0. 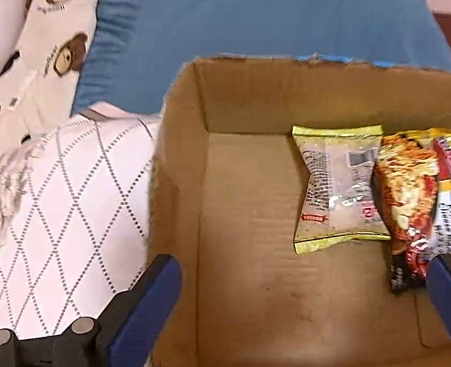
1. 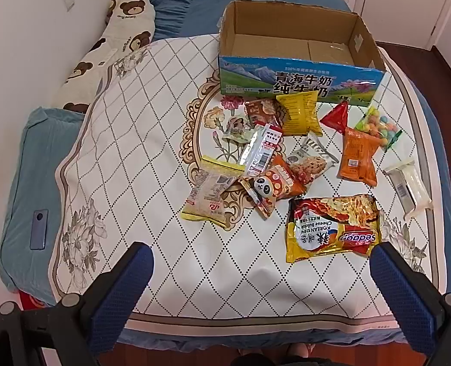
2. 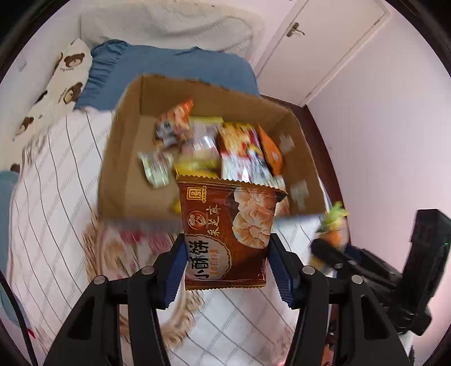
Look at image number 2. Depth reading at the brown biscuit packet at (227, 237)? Approximately 10.9 centimeters.
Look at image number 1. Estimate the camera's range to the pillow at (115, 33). That's 123.8 centimeters.
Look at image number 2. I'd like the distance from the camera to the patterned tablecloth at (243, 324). About 25.6 centimeters.
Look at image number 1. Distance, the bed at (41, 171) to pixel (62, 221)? The distance is about 39.0 centimeters.
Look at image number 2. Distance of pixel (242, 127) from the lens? 35.3 centimeters or so.
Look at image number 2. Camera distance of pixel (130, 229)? 25.1 centimeters.
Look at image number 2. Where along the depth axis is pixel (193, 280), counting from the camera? Estimated at 10.9 centimeters.
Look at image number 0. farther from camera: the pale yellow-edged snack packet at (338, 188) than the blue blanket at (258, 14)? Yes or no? No.
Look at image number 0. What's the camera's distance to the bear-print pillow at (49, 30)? I'd say 100.0 centimeters.
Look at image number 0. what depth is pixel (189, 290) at Depth: 26.6 centimeters.
